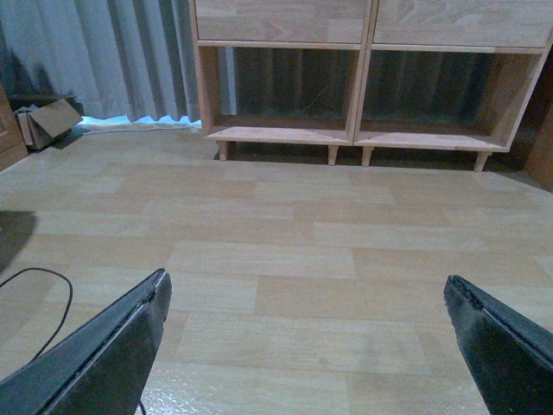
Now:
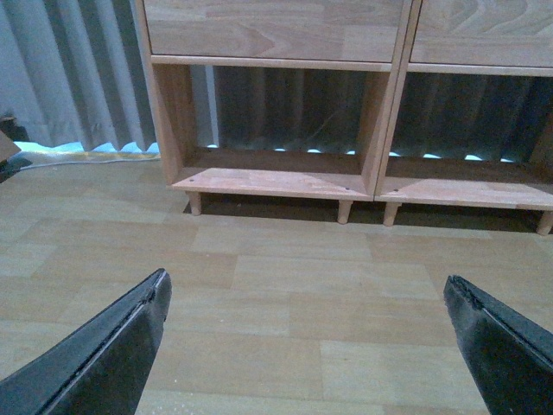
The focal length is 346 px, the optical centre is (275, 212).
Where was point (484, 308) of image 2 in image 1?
on the gripper
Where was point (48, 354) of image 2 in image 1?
on the gripper
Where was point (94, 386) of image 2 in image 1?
on the gripper
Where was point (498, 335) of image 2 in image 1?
on the gripper
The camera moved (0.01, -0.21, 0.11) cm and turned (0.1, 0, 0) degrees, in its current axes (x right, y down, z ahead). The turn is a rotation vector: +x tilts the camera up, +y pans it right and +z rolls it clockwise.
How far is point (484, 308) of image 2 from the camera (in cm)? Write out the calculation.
Same point in image 1: it moves with the camera, so can't triangulate
Depth by eye: about 8.4 cm
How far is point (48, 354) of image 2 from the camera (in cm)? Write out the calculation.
Same point in image 1: it moves with the camera, so can't triangulate
Depth by eye: about 6.5 cm
